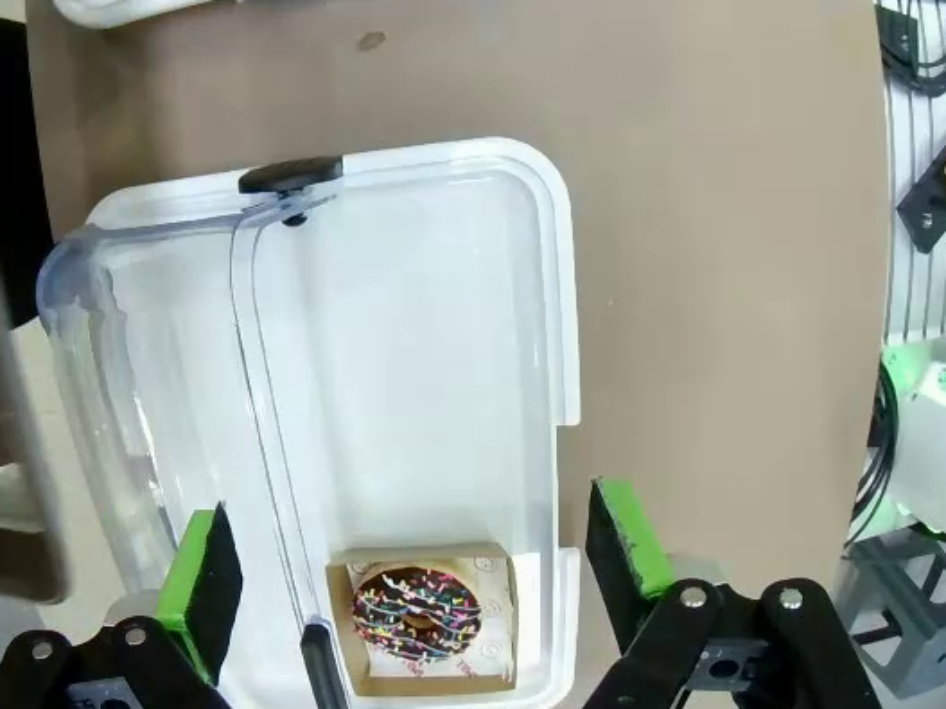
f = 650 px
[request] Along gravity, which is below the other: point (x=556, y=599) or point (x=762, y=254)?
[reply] point (x=762, y=254)
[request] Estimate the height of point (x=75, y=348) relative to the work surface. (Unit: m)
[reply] 0.038
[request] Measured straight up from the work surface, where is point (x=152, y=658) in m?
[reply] 0.330
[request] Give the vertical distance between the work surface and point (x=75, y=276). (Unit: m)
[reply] 0.029
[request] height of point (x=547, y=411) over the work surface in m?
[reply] 0.016
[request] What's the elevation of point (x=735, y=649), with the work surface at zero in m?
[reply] 0.322
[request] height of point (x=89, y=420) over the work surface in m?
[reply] 0.041
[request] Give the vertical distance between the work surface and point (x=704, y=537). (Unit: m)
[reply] 0.000
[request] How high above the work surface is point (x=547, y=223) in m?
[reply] 0.024
